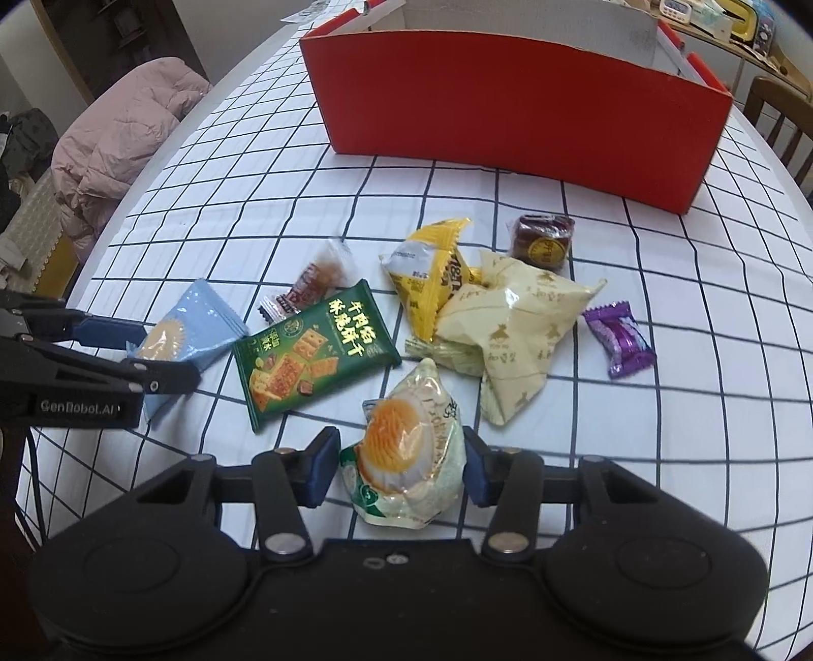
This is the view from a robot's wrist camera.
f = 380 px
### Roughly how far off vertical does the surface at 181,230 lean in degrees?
90

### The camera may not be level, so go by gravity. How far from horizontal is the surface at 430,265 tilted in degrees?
37

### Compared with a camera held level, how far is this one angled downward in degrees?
61

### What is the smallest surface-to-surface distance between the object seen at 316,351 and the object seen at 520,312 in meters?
0.023

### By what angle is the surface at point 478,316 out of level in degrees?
26

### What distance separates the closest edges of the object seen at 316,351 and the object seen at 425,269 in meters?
0.012

